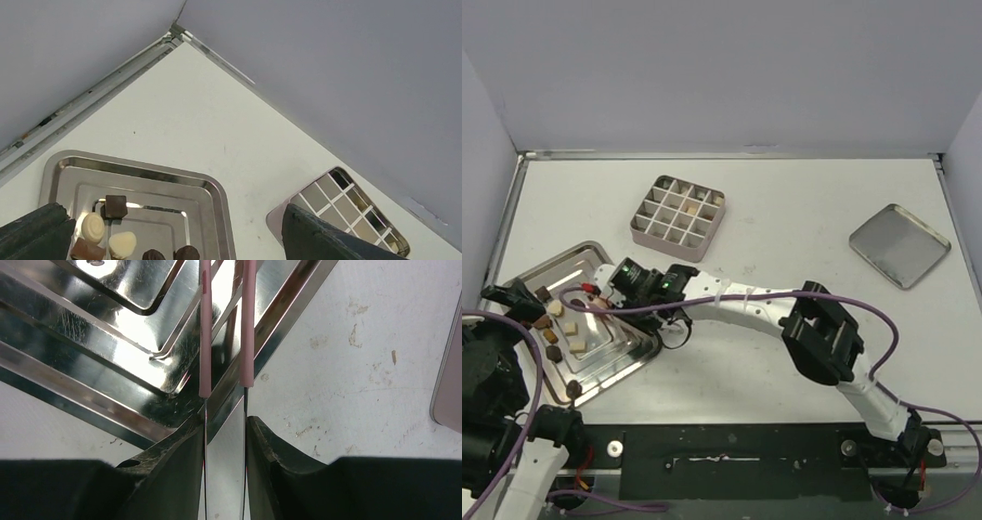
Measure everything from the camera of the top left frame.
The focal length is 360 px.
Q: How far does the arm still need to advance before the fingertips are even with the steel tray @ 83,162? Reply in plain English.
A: The gripper's remaining advance to be level with the steel tray @ 83,162 is 22.8 cm.
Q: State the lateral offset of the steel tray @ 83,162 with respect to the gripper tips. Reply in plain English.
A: Compared with the fingertips, the steel tray @ 83,162 sits off to the side by 13.2 cm left.
